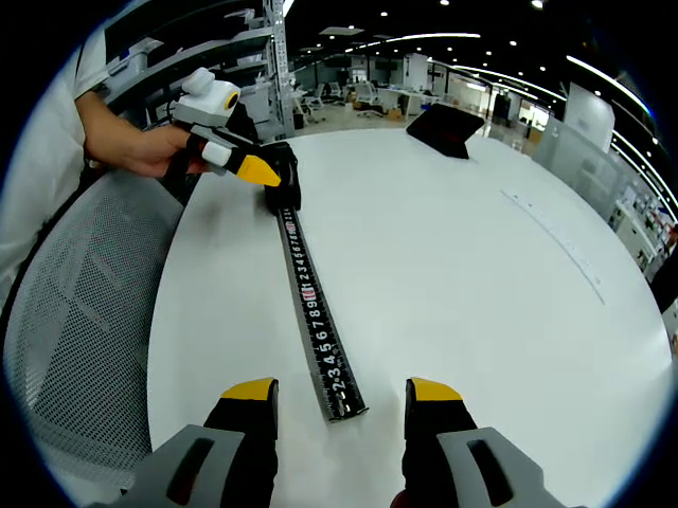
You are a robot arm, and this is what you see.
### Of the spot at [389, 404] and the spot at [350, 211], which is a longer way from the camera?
the spot at [350, 211]

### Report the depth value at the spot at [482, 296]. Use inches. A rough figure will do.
7 inches

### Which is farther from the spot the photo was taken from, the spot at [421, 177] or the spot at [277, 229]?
the spot at [421, 177]

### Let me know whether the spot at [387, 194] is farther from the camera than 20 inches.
no

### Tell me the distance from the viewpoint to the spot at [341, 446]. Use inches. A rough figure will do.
4 inches

